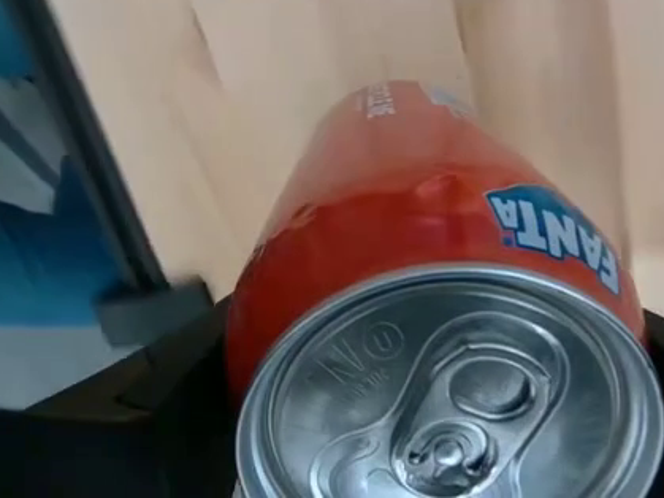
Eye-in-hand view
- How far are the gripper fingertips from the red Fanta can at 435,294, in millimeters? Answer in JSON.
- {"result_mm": 48}
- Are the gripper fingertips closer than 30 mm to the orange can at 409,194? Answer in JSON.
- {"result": false}
